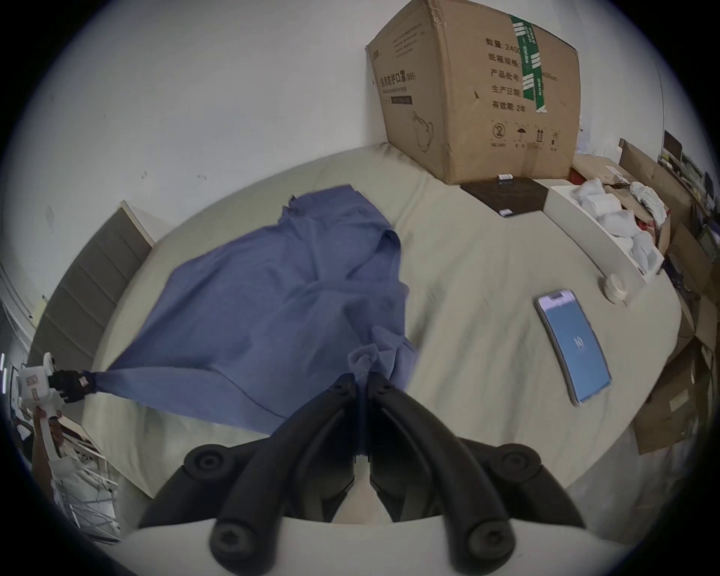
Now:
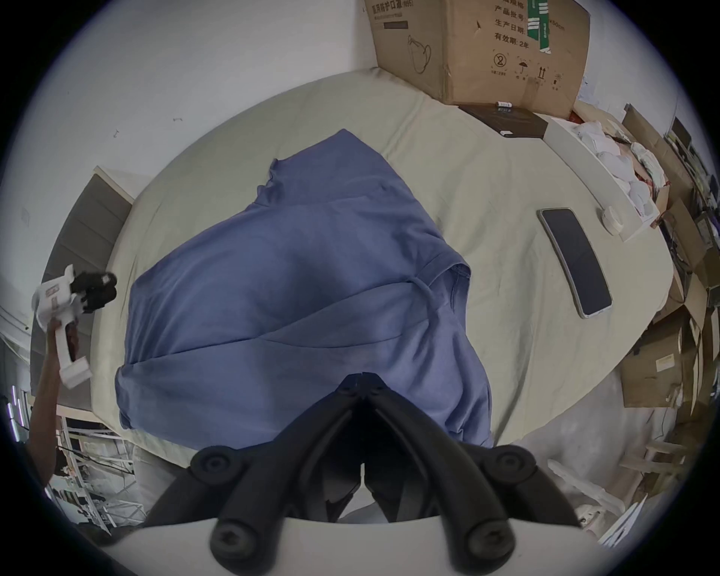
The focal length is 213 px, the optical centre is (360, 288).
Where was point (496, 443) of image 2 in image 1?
hidden
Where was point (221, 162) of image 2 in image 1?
[236, 231]
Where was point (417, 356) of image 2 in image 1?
hidden
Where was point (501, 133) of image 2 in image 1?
[500, 213]
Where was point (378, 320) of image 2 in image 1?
hidden
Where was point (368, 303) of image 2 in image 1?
hidden
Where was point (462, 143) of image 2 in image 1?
[461, 231]
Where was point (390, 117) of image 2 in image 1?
[393, 202]
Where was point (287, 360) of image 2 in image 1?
hidden
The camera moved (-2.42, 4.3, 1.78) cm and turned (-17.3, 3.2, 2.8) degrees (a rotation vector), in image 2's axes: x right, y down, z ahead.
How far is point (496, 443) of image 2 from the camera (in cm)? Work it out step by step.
Match in image 1: hidden, so can't triangulate
Estimated depth ~ 14.0 cm
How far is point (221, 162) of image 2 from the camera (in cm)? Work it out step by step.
Match in image 1: (236, 231)
Lens distortion: too large to triangulate
Estimated depth ~ 42.0 cm
